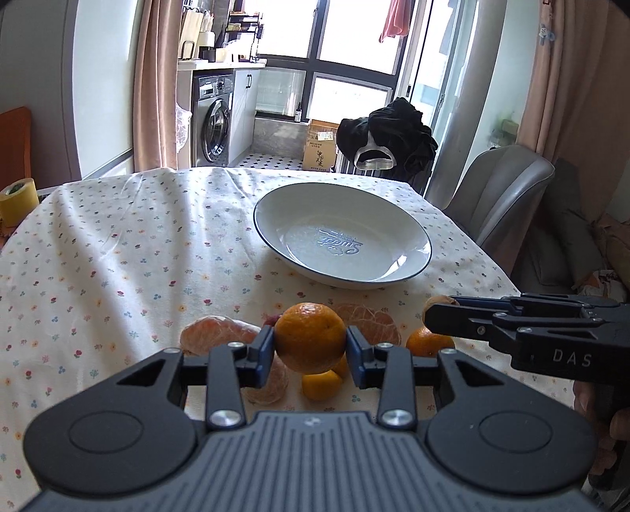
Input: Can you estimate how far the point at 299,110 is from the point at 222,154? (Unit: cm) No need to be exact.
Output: Roughly 105 cm.
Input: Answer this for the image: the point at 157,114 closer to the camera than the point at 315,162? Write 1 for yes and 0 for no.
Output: 1
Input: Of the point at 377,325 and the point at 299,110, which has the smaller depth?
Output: The point at 377,325.
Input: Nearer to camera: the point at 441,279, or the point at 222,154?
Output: The point at 441,279.
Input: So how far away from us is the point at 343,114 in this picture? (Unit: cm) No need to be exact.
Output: Roughly 260 cm.
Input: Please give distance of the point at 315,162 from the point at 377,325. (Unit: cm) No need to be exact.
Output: Roughly 240 cm.
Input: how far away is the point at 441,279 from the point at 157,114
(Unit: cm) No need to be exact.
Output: Roughly 119 cm.
